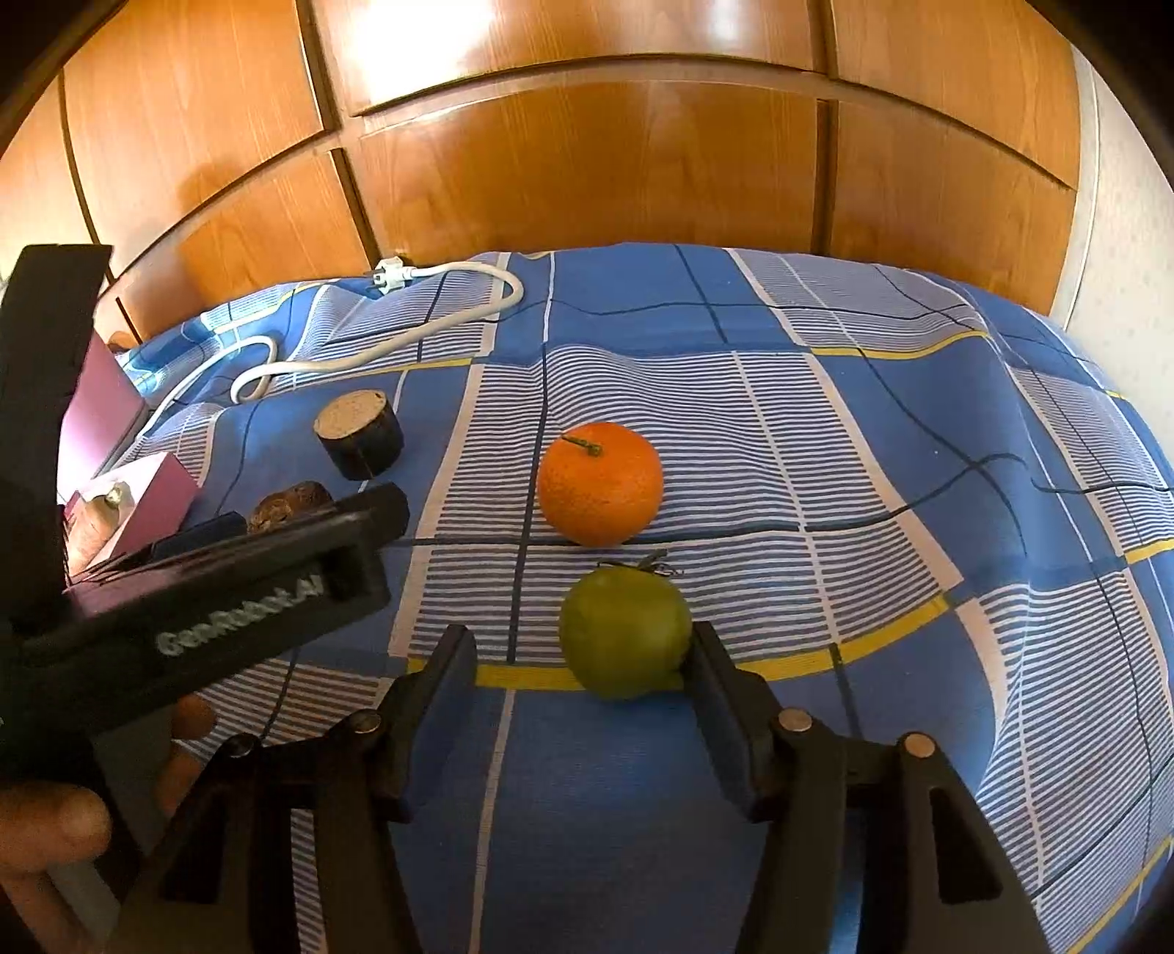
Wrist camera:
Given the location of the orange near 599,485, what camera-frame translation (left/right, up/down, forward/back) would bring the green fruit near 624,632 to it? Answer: Left by 0.2 in / up by 1.4 in / forward by 1.0 in
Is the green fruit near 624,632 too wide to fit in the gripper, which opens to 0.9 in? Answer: Yes
